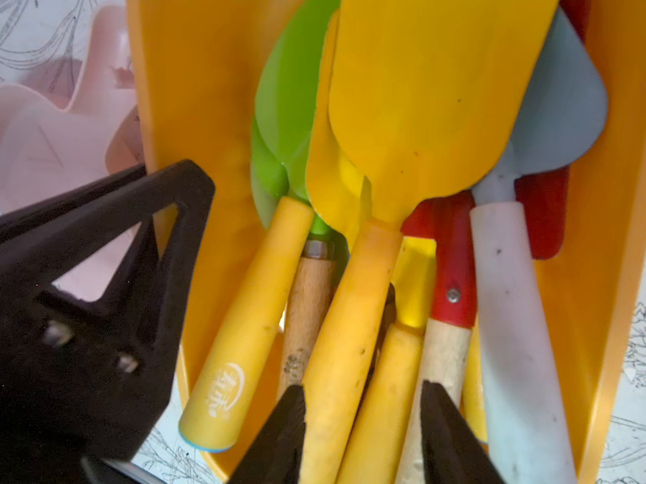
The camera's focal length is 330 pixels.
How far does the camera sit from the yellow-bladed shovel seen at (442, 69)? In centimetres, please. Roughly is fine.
10 cm
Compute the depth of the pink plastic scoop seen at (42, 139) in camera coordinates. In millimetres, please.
239 mm
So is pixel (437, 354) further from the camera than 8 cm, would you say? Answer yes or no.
yes
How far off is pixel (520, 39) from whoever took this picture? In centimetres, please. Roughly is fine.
9 cm
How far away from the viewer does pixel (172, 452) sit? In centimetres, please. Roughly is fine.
29 cm
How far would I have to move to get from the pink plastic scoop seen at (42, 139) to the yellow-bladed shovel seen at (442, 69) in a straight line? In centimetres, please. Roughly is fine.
26 cm
